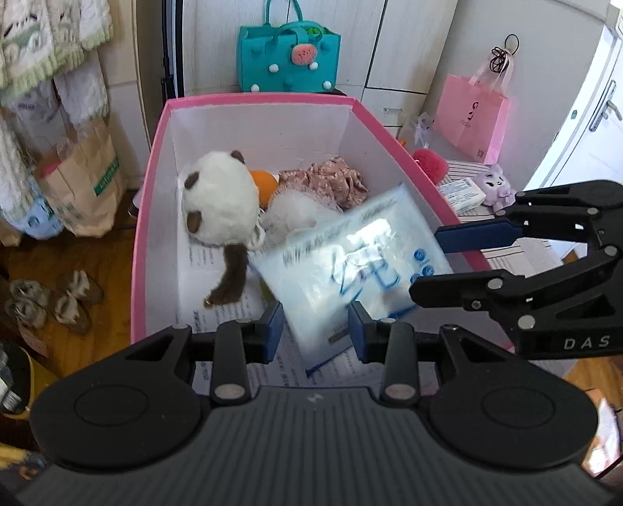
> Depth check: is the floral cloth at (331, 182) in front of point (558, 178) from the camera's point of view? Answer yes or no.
Yes
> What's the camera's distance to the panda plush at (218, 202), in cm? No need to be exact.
The panda plush at (218, 202) sits about 23 cm away.
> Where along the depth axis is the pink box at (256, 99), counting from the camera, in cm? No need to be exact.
Somewhere near 27 cm.
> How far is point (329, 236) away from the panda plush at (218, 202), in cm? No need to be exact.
About 10 cm, straight-line.
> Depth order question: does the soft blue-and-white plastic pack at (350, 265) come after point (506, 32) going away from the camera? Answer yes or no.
No
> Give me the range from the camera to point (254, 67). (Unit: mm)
Close to 688 mm.
